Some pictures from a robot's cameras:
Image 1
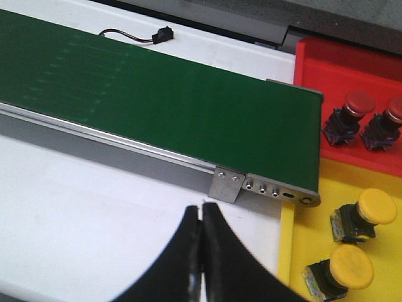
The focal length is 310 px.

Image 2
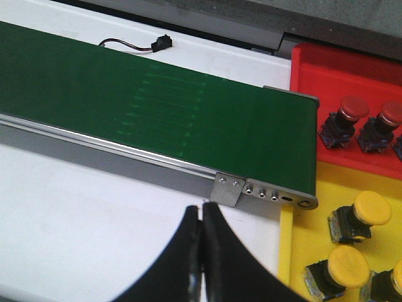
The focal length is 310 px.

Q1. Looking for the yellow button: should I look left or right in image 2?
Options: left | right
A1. right

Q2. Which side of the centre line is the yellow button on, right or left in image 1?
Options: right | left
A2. right

